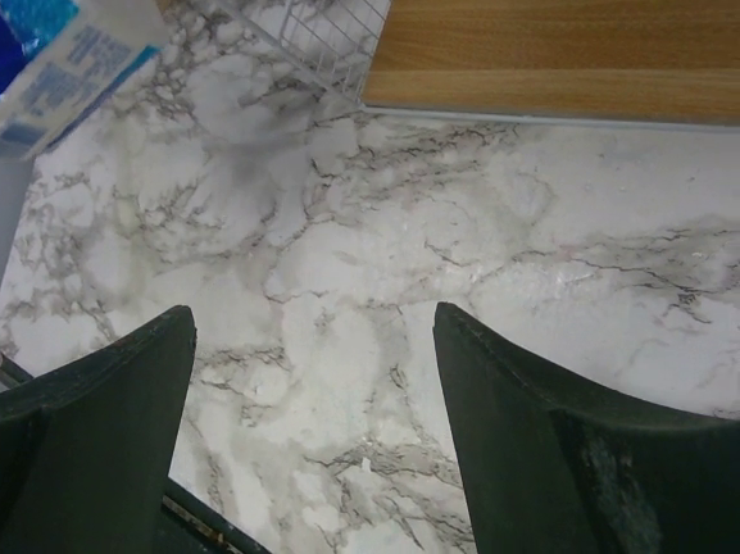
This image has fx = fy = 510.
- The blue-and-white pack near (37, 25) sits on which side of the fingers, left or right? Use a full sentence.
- The side of the gripper that the blue-and-white pack near (37, 25) is on is the left.
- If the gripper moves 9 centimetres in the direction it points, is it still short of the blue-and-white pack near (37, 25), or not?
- yes
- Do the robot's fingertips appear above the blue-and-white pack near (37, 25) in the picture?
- No.
